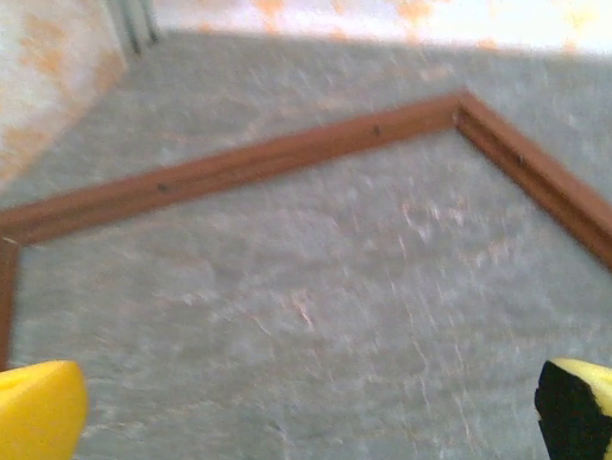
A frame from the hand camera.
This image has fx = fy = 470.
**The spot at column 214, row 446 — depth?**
around 19.2 cm

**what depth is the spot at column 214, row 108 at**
around 36.6 cm

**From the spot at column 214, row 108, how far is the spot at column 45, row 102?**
around 16.2 cm

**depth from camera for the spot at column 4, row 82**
around 35.7 cm

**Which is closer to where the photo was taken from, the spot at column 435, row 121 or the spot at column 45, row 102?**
the spot at column 435, row 121

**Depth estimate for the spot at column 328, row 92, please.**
around 37.5 cm

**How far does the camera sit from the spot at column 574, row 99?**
around 35.3 cm

